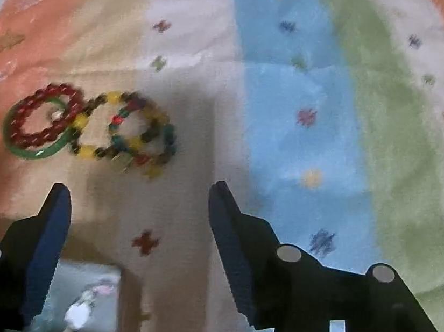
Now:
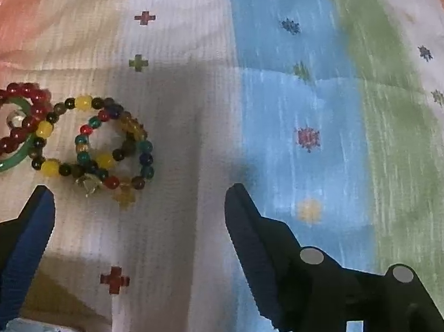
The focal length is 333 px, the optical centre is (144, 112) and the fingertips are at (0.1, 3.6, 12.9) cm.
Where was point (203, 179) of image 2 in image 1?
[217, 156]
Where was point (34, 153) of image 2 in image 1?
[73, 141]
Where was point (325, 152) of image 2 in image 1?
[323, 129]
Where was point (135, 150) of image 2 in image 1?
[159, 133]
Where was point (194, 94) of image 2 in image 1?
[208, 86]
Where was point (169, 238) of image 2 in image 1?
[191, 203]
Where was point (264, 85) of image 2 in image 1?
[266, 76]
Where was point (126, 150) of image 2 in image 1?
[152, 133]
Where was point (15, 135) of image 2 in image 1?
[55, 126]
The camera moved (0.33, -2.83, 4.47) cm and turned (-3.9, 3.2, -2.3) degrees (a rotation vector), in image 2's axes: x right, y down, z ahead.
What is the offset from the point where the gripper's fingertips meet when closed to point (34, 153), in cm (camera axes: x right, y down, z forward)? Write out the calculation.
Same point in image 1: (73, 141)
Lens distortion: small
Corrected for the turn = (73, 141) rotated by (3.9, -3.2, 2.3) degrees = (53, 115)
Disparity in y = 115 − 153 = -38 px
Pixels from centre = 115 − 112 = 3 px
Depth = (focal length × move down − pixels from centre × move ahead) ÷ disparity = (333 × (-2.83) − 3 × 4.47) ÷ (-38) = (-942.39 − 13.41) ÷ (-38) = -955.8 ÷ (-38) = 25.2 cm
Right of the camera ≈ -8.7 cm
Down from the camera ≈ 3.2 cm
Offset = (right, down, depth) − fingertips = (-8.7, 3.2, 25.2) − (0.1, 3.6, 12.9) = (-8.8, -0.4, 12.3) cm
If I closed now, would that point be between the fingertips? no
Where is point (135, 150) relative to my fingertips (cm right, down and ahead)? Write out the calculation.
Same point in image 1: (159, 133)
Lens distortion: small
Corrected for the turn = (159, 133) rotated by (3.9, -3.2, 2.3) degrees = (140, 111)
Disparity in y = 111 − 150 = -39 px
Pixels from centre = 111 − 112 = -1 px
Depth = (focal length × move down − pixels from centre × move ahead) ÷ disparity = (333 × (-2.83) − (-1) × 4.47) ÷ (-39) = (-942.39 − (-4.47)) ÷ (-39) = -937.92 ÷ (-39) = 24.0 cm
Right of the camera = (x − centre x) × depth ÷ focal length = (135 − 144) × 24.0 ÷ 333 = -0.6 cm
Down from the camera = (y − centre y) × depth ÷ focal length = (150 − 112) × 24.0 ÷ 333 = 2.7 cm
Offset = (right, down, depth) − fingertips = (-0.6, 2.7, 24.0) − (0.1, 3.6, 12.9) = (-0.7, -0.9, 11.1) cm
If I closed now, would that point be between the fingertips? no
